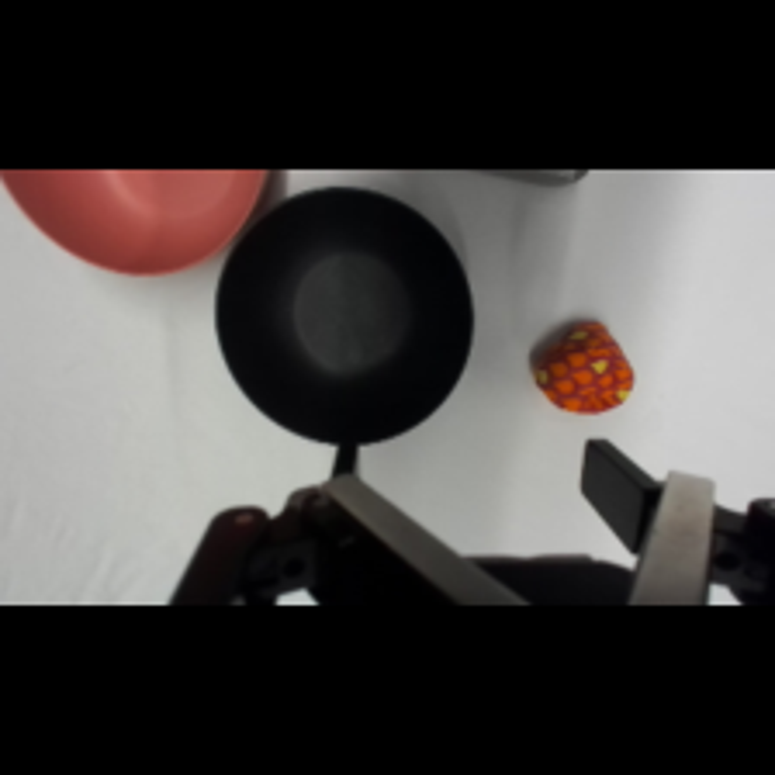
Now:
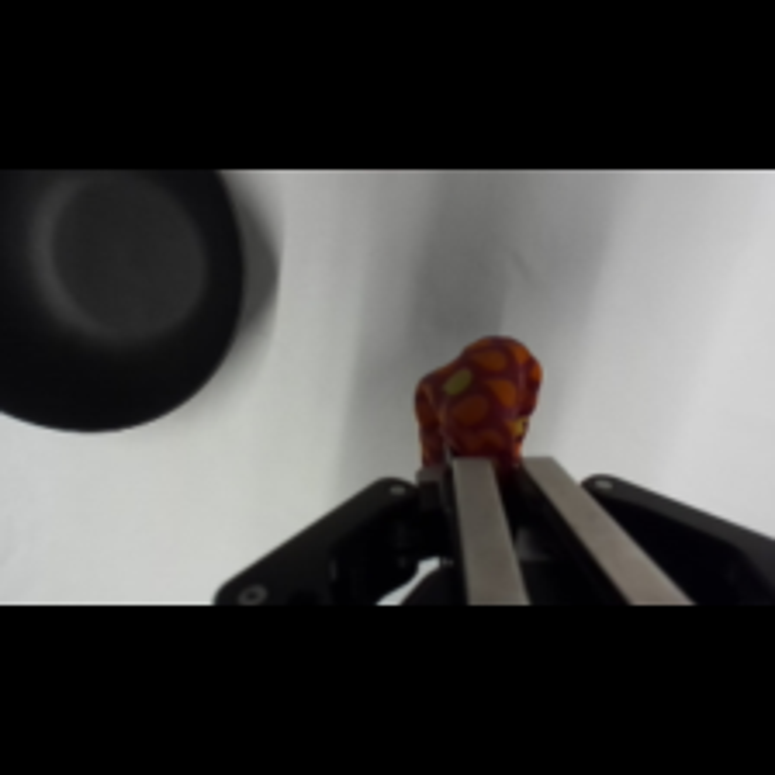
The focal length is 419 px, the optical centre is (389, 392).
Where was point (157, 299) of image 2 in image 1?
[372, 340]
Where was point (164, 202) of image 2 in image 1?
[379, 270]
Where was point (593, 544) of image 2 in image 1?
on the gripper
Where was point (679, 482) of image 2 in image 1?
out of view
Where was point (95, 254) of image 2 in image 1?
[328, 312]
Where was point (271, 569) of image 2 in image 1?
on the gripper
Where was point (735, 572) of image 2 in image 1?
on the gripper
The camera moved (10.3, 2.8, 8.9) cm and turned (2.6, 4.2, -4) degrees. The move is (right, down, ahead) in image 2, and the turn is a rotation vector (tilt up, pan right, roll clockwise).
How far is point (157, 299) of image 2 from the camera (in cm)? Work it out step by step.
Match in image 1: (372, 340)
Lens distortion: small
With the camera's turn undone = (372, 340) rotated by (-2.6, -4.2, 4) degrees = (344, 357)
Shift in x = 344 - 157 = 187 px
Pixels from centre = 344 - 389 = -45 px
Depth = (focal length * move right - pixels from centre * move ahead) / shift = (419 * 10.3 - (-45) * 8.9) / 187 = (4315.7 - (-400.5)) / 187 = 4716.2 / 187 = 25.2 cm
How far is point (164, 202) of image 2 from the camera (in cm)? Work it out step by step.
Match in image 1: (379, 270)
Lens distortion: small
With the camera's turn undone = (379, 270) rotated by (-2.6, -4.2, 4) degrees = (356, 288)
Shift in x = 356 - 164 = 192 px
Pixels from centre = 356 - 389 = -33 px
Depth = (focal length * move right - pixels from centre * move ahead) / shift = (419 * 10.3 - (-33) * 8.9) / 192 = (4315.7 - (-293.7)) / 192 = 4609.4 / 192 = 24.0 cm
